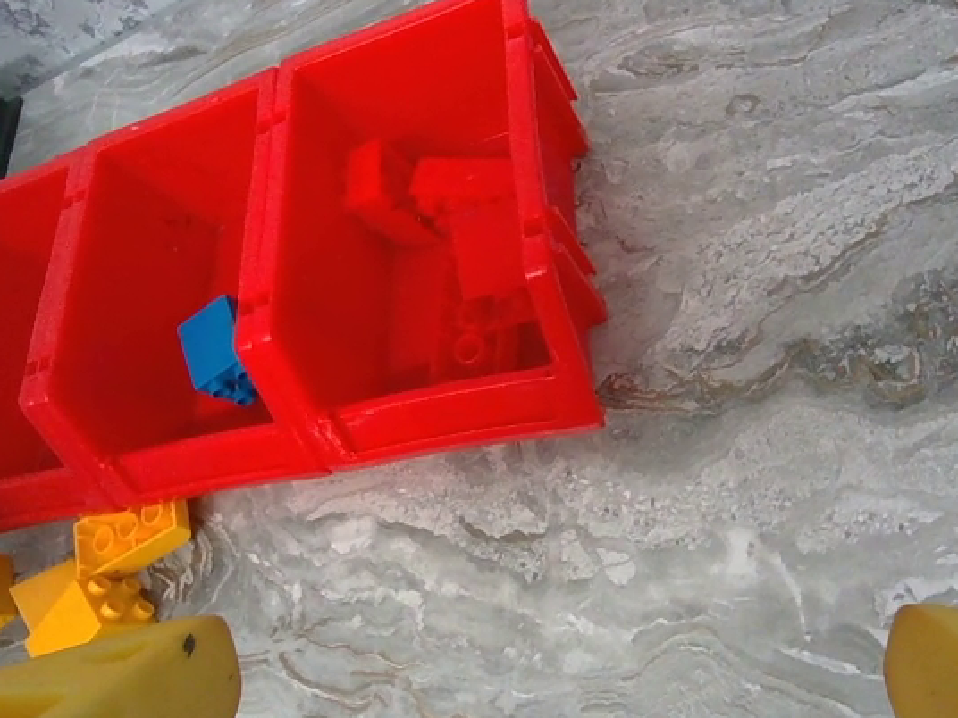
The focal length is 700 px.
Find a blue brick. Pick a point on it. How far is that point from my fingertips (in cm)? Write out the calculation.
Where the fingertips would meet: pixel (562, 645), depth ≈ 9.3 cm
Blue brick: pixel (217, 370), depth ≈ 32.8 cm
Forward = object depth − fingertip depth = 32.8 − 9.3 = 23.5 cm
Right of the fingertips ≈ -16.0 cm
Down from the fingertips ≈ -4.0 cm
Straight-line distance = √(forward² + right² + down²) = √(23.5² + (-16.0)² + (-4.0)²) = 28.7 cm
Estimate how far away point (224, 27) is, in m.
0.480
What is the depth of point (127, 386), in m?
0.340
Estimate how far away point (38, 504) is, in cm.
34.2
